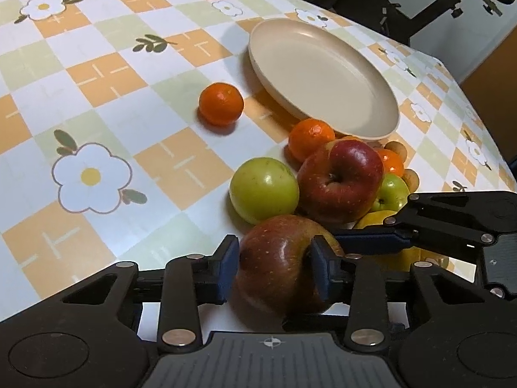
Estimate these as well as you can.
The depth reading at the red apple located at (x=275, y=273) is 15 cm.
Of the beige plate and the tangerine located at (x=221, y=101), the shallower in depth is the tangerine.
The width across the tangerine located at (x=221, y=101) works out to 4 cm.
